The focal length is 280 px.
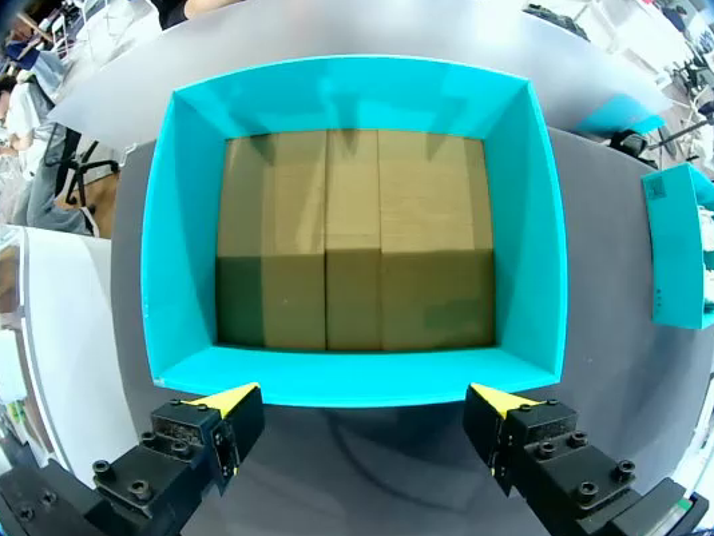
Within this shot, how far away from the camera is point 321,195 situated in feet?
1.104

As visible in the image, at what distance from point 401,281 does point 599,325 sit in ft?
1.142

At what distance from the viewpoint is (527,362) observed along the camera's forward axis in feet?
0.781

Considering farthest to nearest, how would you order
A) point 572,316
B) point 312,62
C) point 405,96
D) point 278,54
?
point 278,54
point 572,316
point 405,96
point 312,62

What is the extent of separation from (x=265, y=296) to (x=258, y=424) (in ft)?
0.809

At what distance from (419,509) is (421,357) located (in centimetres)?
28.5

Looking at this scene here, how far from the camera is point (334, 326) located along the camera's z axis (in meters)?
0.329

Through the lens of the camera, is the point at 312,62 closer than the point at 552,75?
Yes

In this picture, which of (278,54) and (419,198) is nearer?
(419,198)

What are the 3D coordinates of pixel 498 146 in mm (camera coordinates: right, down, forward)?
(171, -152, 294)

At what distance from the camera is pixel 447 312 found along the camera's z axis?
1.072 feet

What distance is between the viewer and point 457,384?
0.695 ft

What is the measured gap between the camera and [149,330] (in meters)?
0.198

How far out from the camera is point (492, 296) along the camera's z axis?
326 millimetres

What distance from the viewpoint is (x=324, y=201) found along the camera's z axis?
1.103ft

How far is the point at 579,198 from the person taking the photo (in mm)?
335

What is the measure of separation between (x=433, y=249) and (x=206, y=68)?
86.1 centimetres

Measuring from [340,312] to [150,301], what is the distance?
0.210 meters

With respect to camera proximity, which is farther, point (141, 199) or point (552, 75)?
point (552, 75)

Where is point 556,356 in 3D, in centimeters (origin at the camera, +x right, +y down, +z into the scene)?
(17.3, 7.4, 19.2)

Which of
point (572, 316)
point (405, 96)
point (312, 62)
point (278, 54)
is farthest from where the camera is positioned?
point (278, 54)

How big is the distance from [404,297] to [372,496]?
12.17 inches

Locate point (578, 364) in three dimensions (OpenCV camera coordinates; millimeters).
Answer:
(347, 147, 325)
